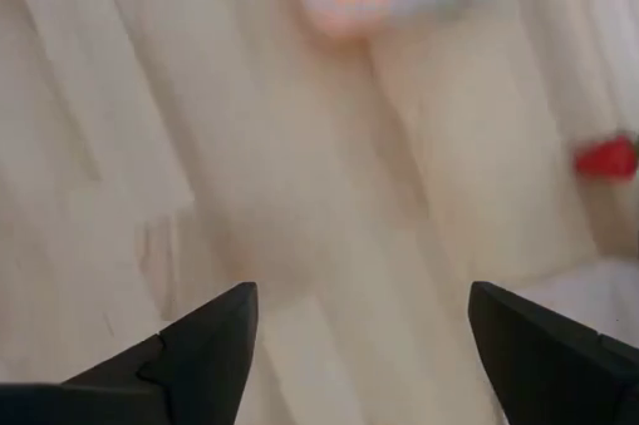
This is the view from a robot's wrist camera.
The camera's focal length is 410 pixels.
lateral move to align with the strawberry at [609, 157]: Right: 7in.
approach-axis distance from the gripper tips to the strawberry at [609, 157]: 7in.
